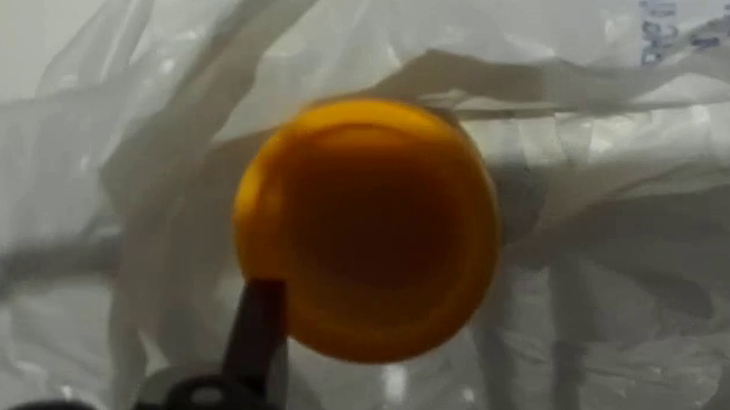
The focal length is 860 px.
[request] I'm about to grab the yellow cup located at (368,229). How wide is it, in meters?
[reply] 0.049 m
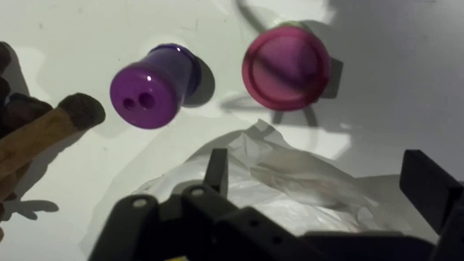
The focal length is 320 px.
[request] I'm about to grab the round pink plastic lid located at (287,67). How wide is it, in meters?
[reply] 0.051 m
